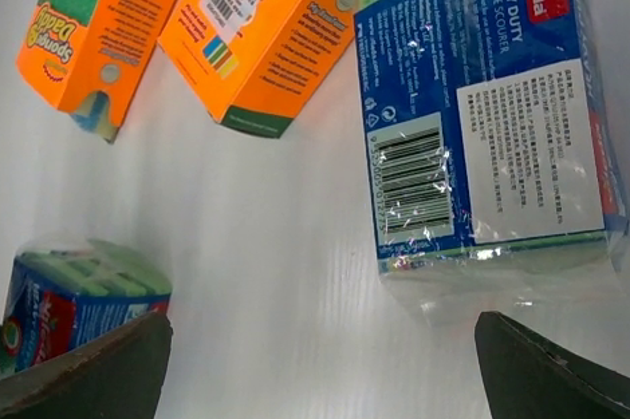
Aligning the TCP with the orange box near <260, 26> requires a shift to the left.
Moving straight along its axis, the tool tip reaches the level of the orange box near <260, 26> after 0.150 m.
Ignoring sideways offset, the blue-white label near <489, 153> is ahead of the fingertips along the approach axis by 0.045 m.
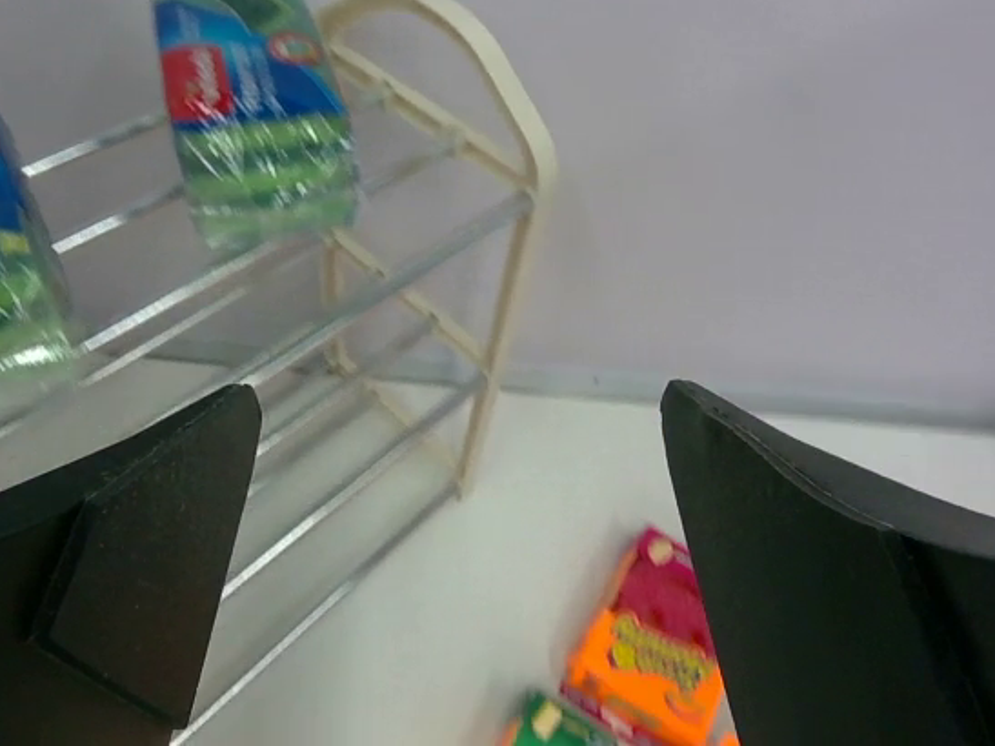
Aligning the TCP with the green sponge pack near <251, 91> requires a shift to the left.
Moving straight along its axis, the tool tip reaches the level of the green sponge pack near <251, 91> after 0.173 m.
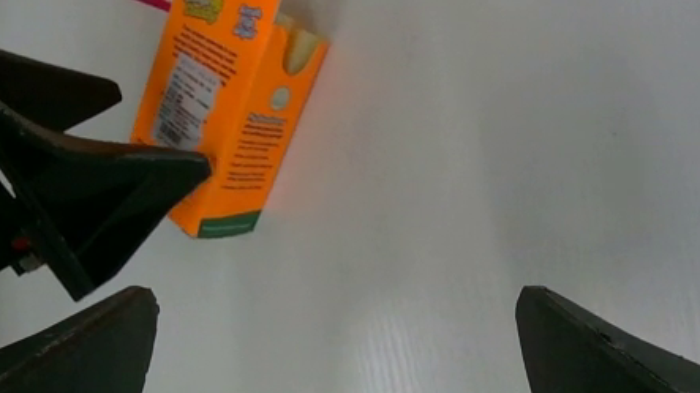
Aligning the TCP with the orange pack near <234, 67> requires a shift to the left.
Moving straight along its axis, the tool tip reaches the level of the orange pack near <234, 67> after 0.164 m.
